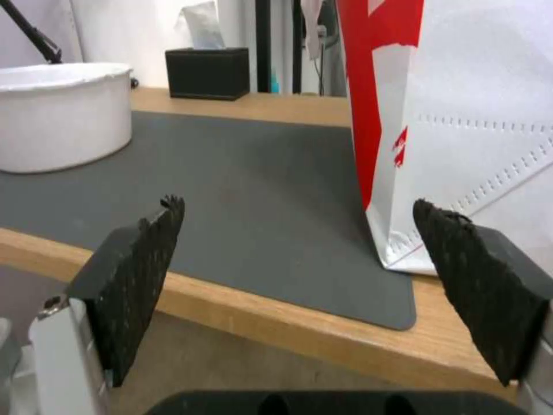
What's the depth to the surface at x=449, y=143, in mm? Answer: Its depth is about 195mm.
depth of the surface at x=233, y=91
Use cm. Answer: The surface at x=233, y=91 sits about 76.4cm away.
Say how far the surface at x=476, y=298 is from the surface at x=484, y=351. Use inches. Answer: Roughly 0.5in.
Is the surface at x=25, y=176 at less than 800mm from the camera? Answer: Yes.
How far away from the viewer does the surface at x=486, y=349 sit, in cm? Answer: The depth is 8.7cm.
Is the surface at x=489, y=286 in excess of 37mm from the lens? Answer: Yes.
